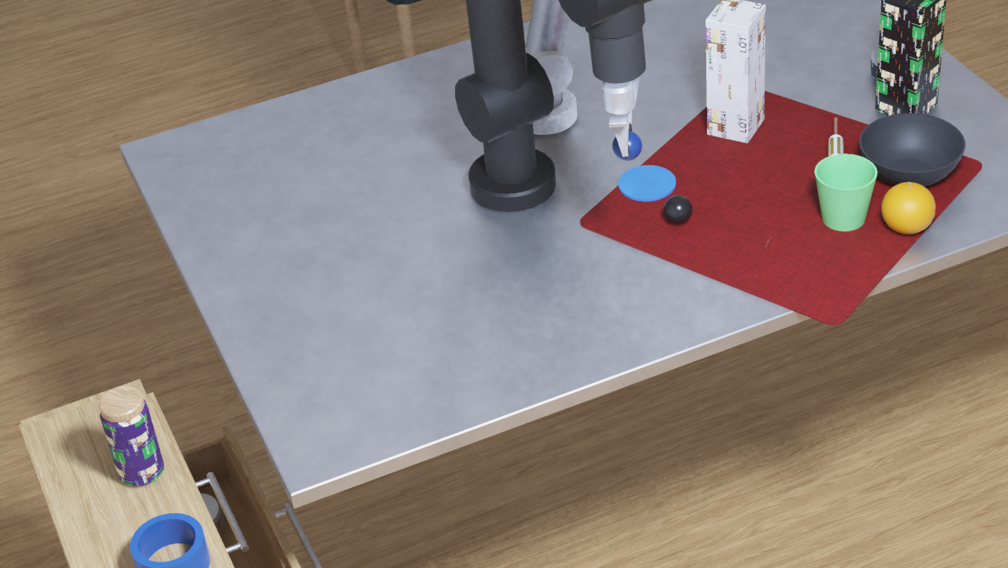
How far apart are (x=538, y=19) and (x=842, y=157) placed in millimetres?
516

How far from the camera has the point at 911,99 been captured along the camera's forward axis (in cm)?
276.8

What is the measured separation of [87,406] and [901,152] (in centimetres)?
127.9

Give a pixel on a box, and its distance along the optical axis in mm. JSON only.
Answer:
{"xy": [735, 69], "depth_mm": 2713}

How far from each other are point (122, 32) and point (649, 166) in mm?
2292

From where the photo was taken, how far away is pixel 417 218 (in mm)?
2714

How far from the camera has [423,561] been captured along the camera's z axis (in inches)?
123.54

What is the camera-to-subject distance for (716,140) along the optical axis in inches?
110.27

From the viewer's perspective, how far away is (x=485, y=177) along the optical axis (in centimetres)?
272.0

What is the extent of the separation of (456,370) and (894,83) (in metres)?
0.863

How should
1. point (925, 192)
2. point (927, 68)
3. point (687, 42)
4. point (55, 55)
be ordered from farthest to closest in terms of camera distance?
point (55, 55) → point (687, 42) → point (927, 68) → point (925, 192)

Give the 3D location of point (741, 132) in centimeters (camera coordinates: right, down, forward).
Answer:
(36.9, -23.6, 278.1)

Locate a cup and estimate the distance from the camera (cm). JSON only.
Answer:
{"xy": [844, 190], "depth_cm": 253.8}

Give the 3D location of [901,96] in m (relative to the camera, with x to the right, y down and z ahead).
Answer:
(0.617, -0.290, 2.779)

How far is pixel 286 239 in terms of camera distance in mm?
2699

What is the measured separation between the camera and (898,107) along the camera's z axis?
9.171 ft

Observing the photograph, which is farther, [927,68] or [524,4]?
[524,4]

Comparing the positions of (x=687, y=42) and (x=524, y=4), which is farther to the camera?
(x=524, y=4)

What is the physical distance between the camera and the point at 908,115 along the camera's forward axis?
2716mm
